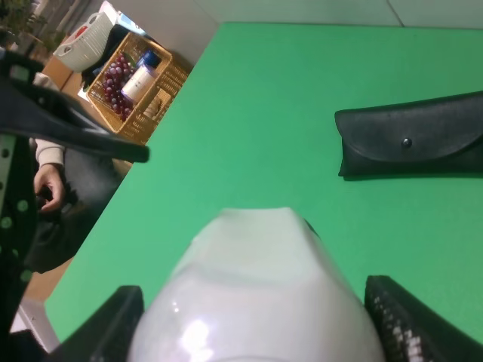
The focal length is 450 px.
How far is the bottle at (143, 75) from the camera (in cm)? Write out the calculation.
Real span ≈ 21.1 cm
Opposite edges: (129, 99), (156, 55)
Apparent span = sqrt((156 - 129)^2 + (99 - 55)^2) = 52 px
Distance from the camera = focal length * real span / apparent span = 450 * 21.1 / 52 = 182.6 cm
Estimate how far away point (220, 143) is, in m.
0.737
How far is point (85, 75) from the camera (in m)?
2.035
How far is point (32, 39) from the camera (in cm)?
387.5
